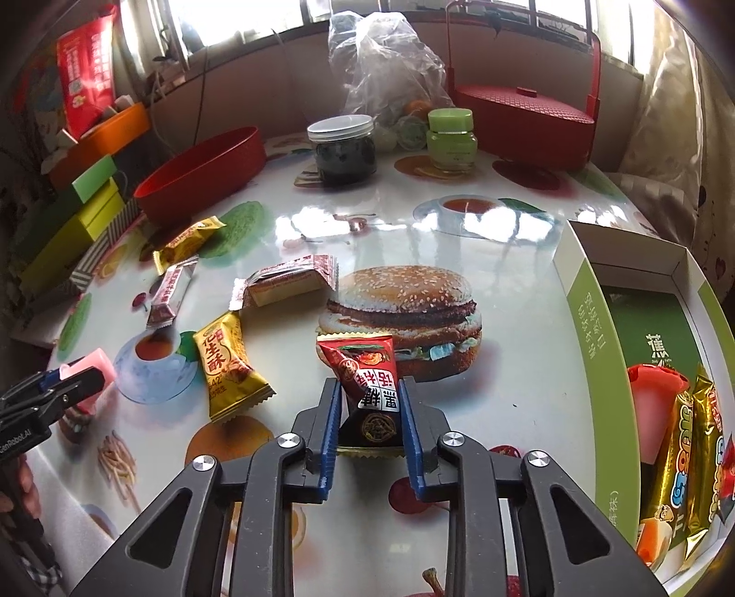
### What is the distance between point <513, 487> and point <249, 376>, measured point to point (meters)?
Estimated: 0.124 meters.

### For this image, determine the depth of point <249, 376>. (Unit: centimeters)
It's about 13.1 centimeters away.

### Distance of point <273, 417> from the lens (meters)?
Estimated at 0.135 meters.

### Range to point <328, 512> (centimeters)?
10.4 centimeters.

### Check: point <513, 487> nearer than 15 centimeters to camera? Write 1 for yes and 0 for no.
1

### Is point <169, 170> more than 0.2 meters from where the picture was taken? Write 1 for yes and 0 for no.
1

